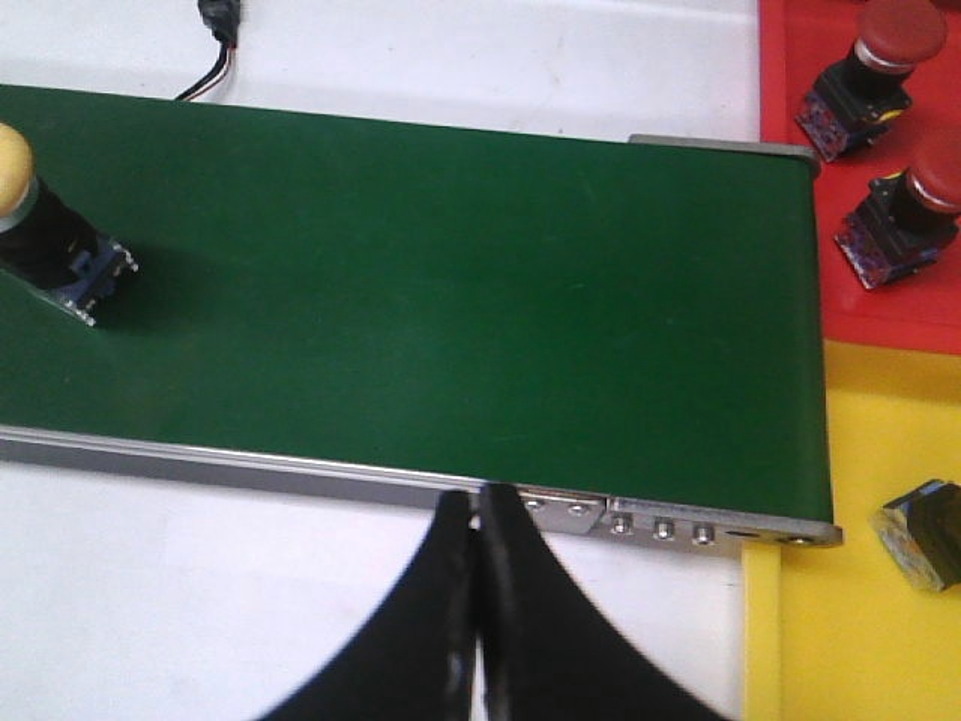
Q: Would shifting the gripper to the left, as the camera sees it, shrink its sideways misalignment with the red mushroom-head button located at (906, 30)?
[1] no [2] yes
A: 1
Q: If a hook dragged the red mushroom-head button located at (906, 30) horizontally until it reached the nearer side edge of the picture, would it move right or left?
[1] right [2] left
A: 1
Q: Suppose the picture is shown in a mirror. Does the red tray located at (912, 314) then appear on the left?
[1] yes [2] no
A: 1
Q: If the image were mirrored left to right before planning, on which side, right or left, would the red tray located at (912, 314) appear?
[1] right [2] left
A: 2
